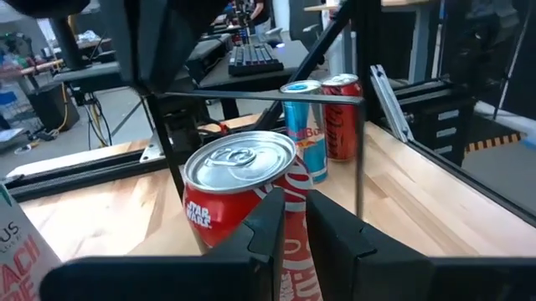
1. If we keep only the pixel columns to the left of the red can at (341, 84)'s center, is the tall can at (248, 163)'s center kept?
Yes
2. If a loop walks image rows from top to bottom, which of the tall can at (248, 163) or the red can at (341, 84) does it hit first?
The red can
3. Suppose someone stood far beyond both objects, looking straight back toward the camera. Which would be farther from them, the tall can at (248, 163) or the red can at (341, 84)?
The tall can
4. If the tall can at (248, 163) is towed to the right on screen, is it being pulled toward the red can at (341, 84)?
Yes
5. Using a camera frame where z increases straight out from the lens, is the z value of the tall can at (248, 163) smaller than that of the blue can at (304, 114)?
Yes
